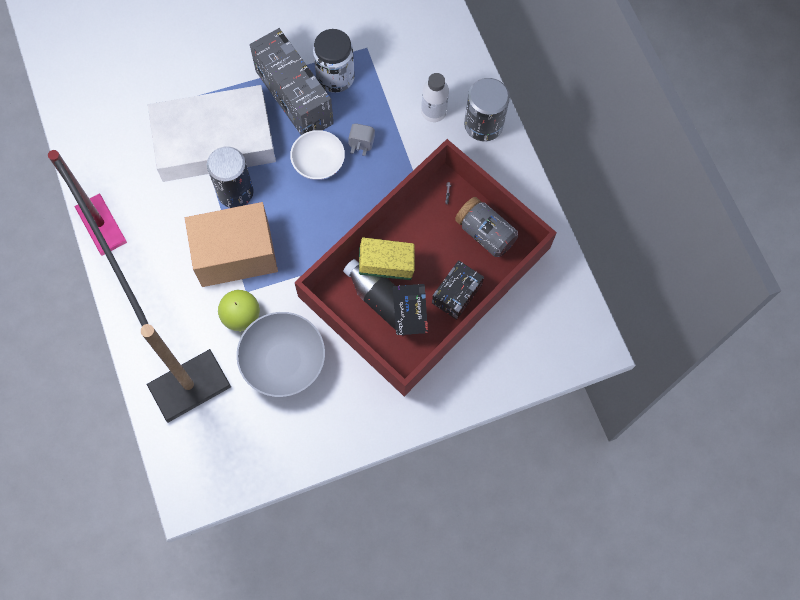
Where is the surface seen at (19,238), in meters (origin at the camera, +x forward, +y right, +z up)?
(2.833, -1.065, 0.172)

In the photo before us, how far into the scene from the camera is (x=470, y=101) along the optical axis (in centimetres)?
179.4

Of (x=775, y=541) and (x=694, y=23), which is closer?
(x=775, y=541)

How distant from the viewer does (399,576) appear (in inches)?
100.42

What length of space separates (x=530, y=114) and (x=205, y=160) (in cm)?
87.7

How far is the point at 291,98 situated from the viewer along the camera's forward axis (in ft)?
5.923

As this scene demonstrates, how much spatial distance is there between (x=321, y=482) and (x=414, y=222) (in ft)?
1.619

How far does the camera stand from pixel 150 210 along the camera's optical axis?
183.5 centimetres

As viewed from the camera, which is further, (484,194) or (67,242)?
(67,242)

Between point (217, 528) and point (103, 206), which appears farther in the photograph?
point (217, 528)

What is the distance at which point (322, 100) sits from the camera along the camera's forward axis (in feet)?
5.921

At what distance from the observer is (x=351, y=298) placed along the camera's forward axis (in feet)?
5.847

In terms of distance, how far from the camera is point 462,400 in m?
1.729

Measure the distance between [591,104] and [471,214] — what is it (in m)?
0.399

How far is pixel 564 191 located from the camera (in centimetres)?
231.8

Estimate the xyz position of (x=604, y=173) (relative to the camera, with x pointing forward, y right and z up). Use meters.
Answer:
(2.039, 0.412, 0.255)

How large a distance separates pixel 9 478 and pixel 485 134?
159.0 centimetres
